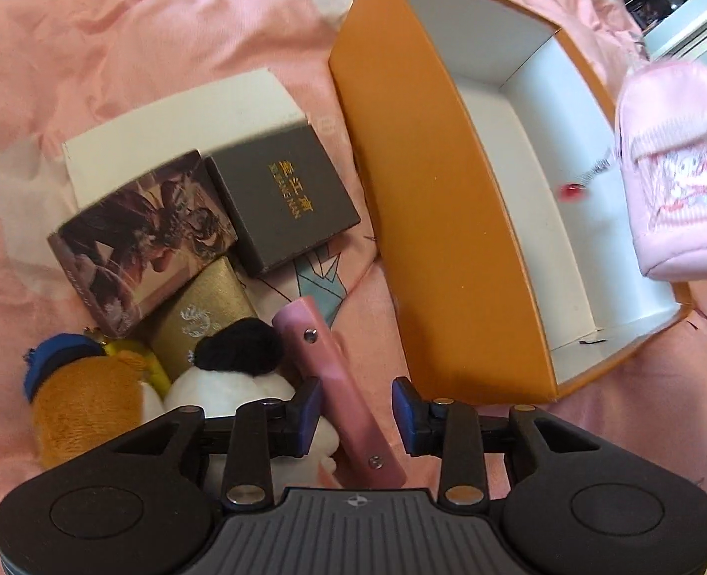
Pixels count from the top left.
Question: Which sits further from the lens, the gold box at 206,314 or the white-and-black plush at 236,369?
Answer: gold box

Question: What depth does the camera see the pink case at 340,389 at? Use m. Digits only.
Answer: 0.162

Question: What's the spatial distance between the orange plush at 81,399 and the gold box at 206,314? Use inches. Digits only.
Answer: 3.2

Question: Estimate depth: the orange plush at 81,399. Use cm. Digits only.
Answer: 10.6

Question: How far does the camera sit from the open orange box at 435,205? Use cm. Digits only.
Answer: 18.8

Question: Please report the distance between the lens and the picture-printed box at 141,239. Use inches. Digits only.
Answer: 5.9

